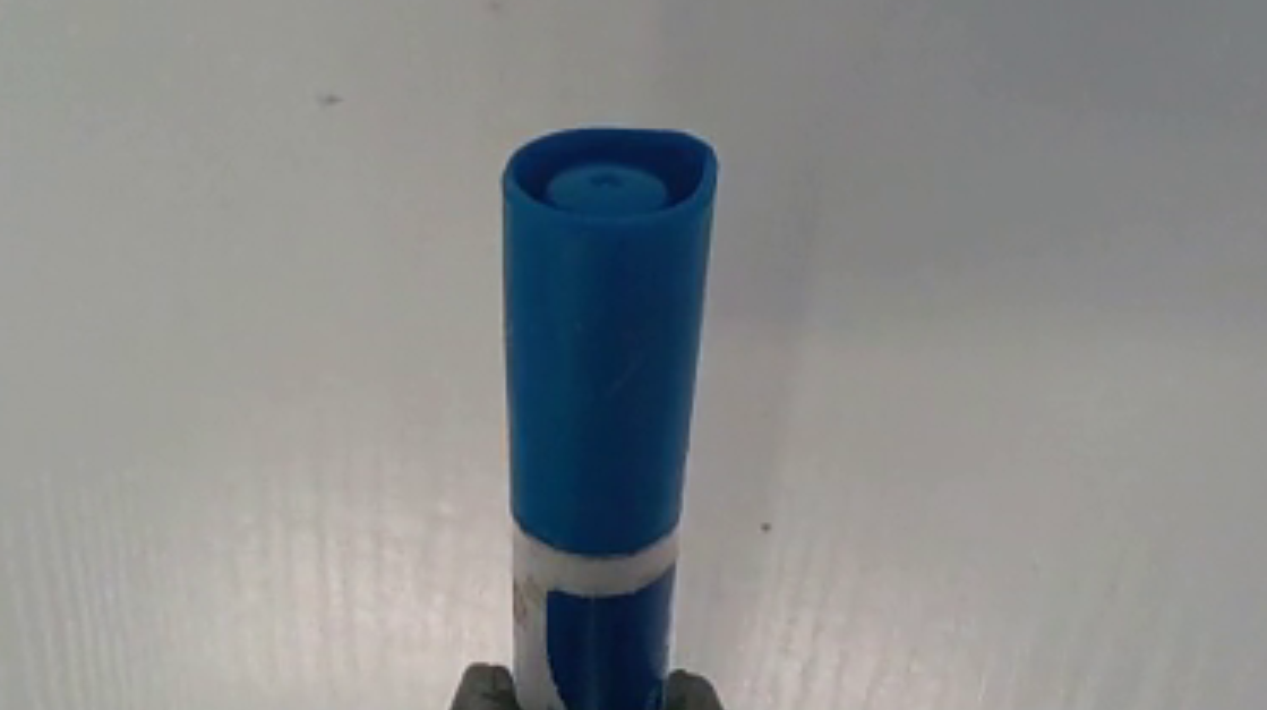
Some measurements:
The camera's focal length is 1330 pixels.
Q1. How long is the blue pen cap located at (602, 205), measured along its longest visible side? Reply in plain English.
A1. In the real world, the longest dimension of the blue pen cap located at (602, 205) is about 1.3in.

